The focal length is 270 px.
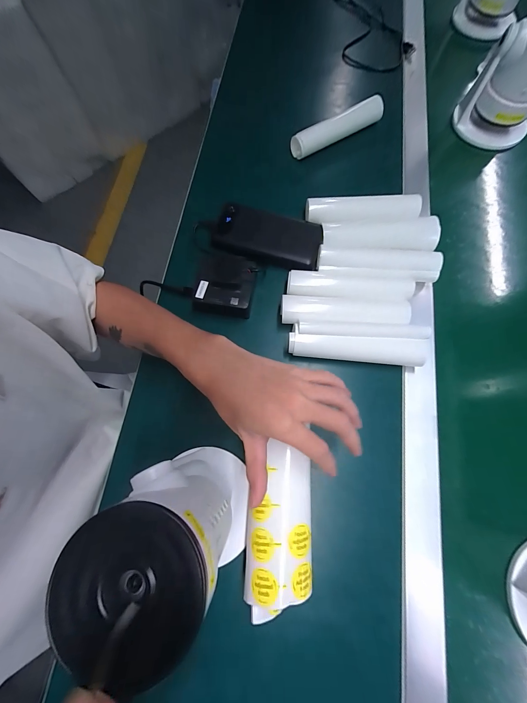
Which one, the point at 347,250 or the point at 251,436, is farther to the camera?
the point at 347,250

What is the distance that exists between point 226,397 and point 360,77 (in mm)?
570

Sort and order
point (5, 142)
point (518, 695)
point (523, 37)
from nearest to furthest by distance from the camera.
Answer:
point (518, 695)
point (523, 37)
point (5, 142)

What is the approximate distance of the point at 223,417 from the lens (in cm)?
24.9

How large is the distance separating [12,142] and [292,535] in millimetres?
1587

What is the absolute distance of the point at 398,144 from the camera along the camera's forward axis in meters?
0.443

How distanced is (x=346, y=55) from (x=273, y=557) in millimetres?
717

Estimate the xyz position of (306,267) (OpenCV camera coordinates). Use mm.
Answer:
(59, -115, 373)

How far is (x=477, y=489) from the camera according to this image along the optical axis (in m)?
0.735

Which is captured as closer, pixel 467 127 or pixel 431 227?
pixel 431 227

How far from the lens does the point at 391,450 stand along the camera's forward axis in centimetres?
32.9

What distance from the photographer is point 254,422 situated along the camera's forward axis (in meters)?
0.229

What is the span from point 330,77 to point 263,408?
1.847 ft

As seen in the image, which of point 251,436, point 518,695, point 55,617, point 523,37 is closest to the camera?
point 55,617

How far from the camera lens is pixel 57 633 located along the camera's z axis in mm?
142

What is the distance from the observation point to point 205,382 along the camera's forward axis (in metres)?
0.247

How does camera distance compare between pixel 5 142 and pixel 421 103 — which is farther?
pixel 5 142

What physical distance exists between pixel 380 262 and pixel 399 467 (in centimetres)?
25.8

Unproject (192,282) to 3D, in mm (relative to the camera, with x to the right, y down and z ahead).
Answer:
(-99, -96, 380)

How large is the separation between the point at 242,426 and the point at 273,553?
12.5 centimetres

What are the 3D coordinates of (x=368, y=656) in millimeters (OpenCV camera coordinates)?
(108, 314, 281)

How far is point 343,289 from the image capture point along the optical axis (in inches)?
13.97

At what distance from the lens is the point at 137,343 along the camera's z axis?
29.8cm
